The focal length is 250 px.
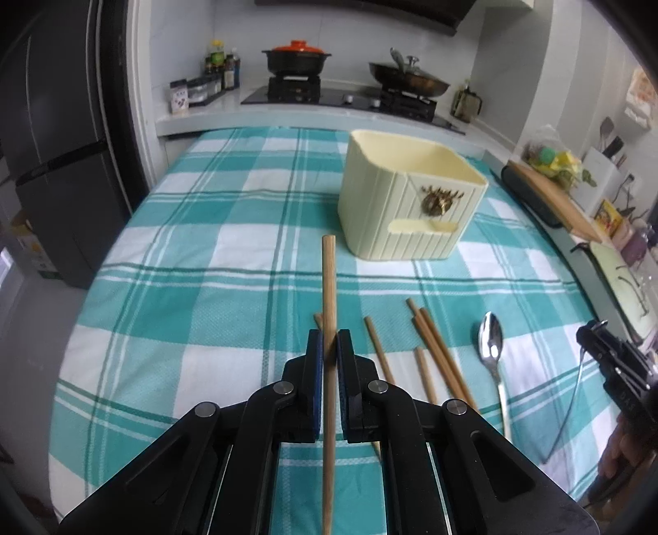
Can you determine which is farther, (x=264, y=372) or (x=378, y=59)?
(x=378, y=59)

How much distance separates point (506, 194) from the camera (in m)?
0.548

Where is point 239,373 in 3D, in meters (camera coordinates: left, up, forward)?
(0.077, -0.089, 0.203)

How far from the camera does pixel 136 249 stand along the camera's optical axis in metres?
0.277

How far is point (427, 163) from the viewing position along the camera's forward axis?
1.092 feet

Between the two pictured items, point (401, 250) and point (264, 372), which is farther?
point (401, 250)

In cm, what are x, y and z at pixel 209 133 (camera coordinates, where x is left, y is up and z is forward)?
(31.7, 37.3, 55.8)

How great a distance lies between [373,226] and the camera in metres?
0.272

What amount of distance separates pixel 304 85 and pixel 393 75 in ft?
1.027

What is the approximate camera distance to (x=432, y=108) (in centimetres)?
75.0

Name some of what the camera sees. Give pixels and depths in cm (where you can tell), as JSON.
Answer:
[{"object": "cream utensil holder", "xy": [407, 201], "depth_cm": 24.7}, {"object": "metal spoon", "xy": [491, 341], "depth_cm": 23.0}, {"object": "wooden chopstick", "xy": [328, 284]}]

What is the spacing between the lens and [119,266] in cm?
25.4

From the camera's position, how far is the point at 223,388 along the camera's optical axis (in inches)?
7.52

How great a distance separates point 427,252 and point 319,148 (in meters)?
0.365

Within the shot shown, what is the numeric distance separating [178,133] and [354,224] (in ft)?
2.064

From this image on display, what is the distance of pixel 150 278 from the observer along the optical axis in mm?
253

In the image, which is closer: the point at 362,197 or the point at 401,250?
the point at 362,197

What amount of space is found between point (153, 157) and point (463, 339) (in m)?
0.835
